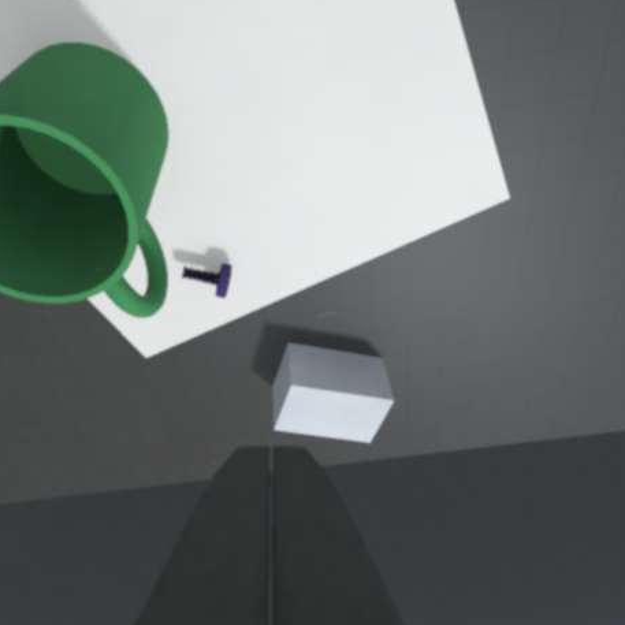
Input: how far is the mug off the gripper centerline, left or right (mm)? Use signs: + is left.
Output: 107
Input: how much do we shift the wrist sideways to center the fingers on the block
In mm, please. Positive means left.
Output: -33
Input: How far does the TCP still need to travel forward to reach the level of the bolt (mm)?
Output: 161
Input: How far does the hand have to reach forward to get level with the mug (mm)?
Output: 155
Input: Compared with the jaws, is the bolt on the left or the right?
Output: left
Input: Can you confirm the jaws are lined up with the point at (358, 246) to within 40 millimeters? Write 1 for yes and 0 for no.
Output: 0
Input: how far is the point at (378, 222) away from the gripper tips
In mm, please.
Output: 188
